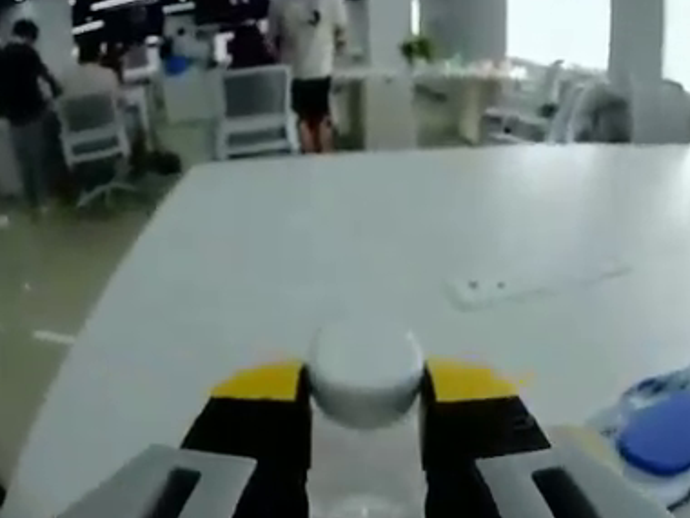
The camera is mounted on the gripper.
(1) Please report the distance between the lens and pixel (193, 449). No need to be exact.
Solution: Around 7 cm.
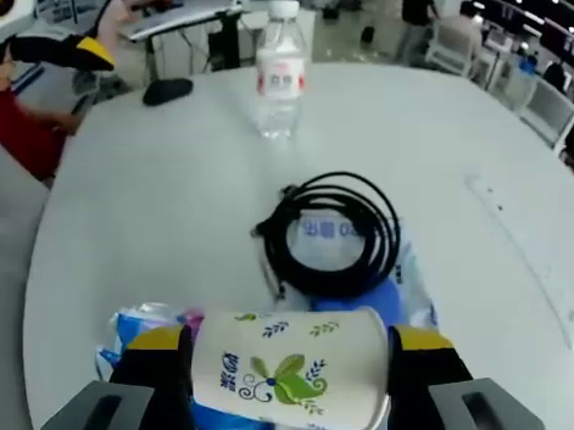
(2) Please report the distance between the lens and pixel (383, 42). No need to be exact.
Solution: Around 334 cm.
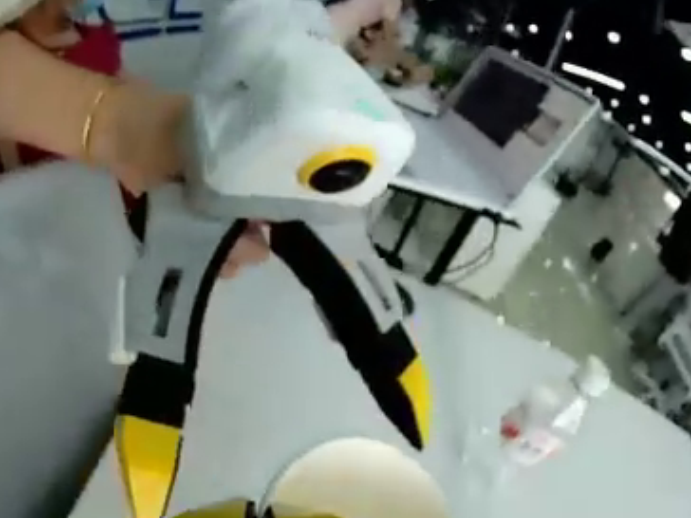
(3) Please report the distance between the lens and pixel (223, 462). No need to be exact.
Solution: Around 27 cm.
